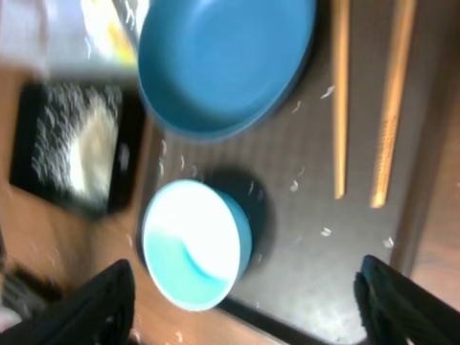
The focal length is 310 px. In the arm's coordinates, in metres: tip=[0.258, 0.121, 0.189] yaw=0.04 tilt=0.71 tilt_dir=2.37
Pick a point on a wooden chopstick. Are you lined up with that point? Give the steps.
Wooden chopstick: pixel (395, 73)
Spot straight below the gripper: (358, 225)
Offset right in the picture ≈ 0.032 m
Offset up in the picture ≈ 0.125 m
Picture right, in the arm's axes = (cos(yaw), sin(yaw)) = (cos(0.04), sin(0.04)) = (0.999, 0.040)
Picture up, in the arm's axes = (-sin(yaw), cos(yaw)) = (-0.040, 0.999)
Move = offset right × picture right + offset up × picture up = 0.032 × (0.999, 0.040) + 0.125 × (-0.040, 0.999) = (0.027, 0.126) m
New position = tip + move = (0.258, 0.121) + (0.027, 0.126) = (0.285, 0.247) m
Length of the move = √(0.027² + 0.126²) = 0.129 m
Lined up (within 0.02 m)? 0.129 ≥ 0.02, so no
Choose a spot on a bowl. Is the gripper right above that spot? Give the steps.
Bowl: pixel (197, 235)
Spot straight below the gripper: (358, 225)
Offset right in the picture ≈ -0.173 m
Offset up in the picture ≈ -0.021 m
Picture right, in the arm's axes = (cos(yaw), sin(yaw)) = (cos(0.04), sin(0.04)) = (0.999, 0.040)
Picture up, in the arm's axes = (-sin(yaw), cos(yaw)) = (-0.040, 0.999)
Move = offset right × picture right + offset up × picture up = -0.173 × (0.999, 0.040) + (-0.021) × (-0.040, 0.999) = (-0.172, -0.028) m
New position = tip + move = (0.258, 0.121) + (-0.172, -0.028) = (0.086, 0.093) m
Length of the move = √((-0.172)² + (-0.028)²) = 0.174 m
Lined up (within 0.02 m)? 0.174 ≥ 0.02, so no
